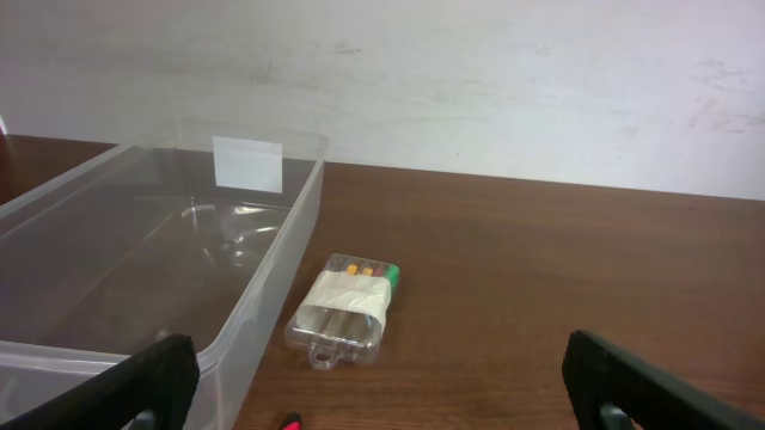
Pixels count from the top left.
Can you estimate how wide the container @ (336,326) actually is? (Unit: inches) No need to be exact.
3 inches

